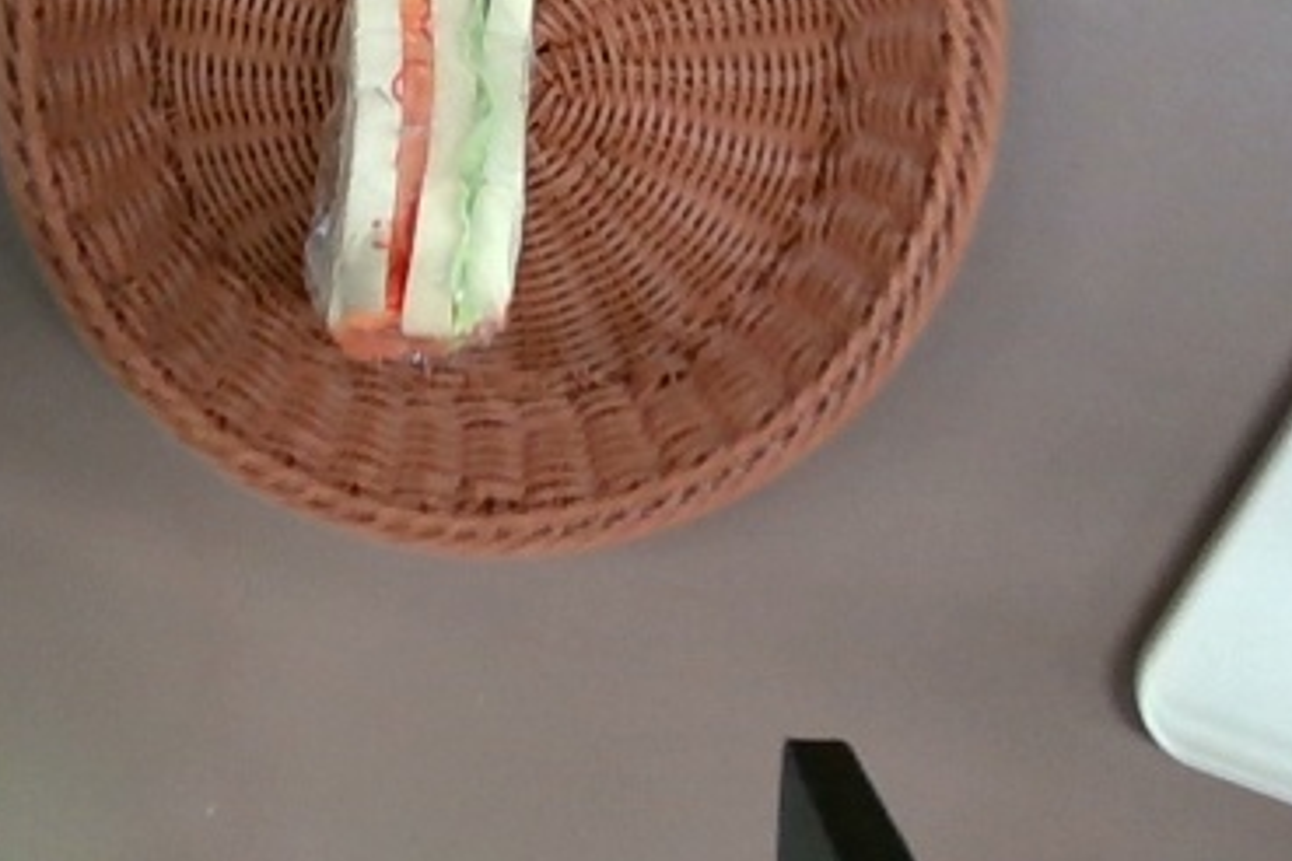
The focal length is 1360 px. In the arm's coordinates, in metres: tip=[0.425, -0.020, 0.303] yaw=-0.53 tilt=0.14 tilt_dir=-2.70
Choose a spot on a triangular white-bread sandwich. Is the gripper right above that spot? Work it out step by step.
Triangular white-bread sandwich: at (425, 218)
Going straight down, the gripper lands at: (500, 317)
Error right in the picture ≈ -0.019 m
Error up in the picture ≈ 0.025 m
Picture right, in the arm's axes = (cos(yaw), sin(yaw)) = (cos(-0.53), sin(-0.53)) = (0.863, -0.506)
Picture up, in the arm's axes = (-sin(yaw), cos(yaw)) = (0.506, 0.863)
Move = error right × picture right + error up × picture up = -0.019 × (0.863, -0.506) + 0.025 × (0.506, 0.863) = (-0.004, 0.031) m
Goal = tip + move = (0.425, -0.020) + (-0.004, 0.031) = (0.421, 0.011) m
Distance to move = √((-0.004)² + 0.031²) = 0.031 m
Lined up (within 0.02 m)? 0.031 ≥ 0.02, so no
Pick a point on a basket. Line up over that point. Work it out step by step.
Basket: at (768, 78)
Going straight down, the gripper lands at: (500, 317)
Error right in the picture ≈ 0.078 m
Error up in the picture ≈ 0.049 m
Picture right, in the arm's axes = (cos(yaw), sin(yaw)) = (cos(-0.53), sin(-0.53)) = (0.863, -0.506)
Picture up, in the arm's axes = (-sin(yaw), cos(yaw)) = (0.506, 0.863)
Move = error right × picture right + error up × picture up = 0.078 × (0.863, -0.506) + 0.049 × (0.506, 0.863) = (0.092, 0.003) m
Goal = tip + move = (0.425, -0.020) + (0.092, 0.003) = (0.517, -0.017) m
Distance to move = √(0.092² + 0.003²) = 0.092 m
Lined up to begin with (within 0.02 m)? 0.092 ≥ 0.02, so no
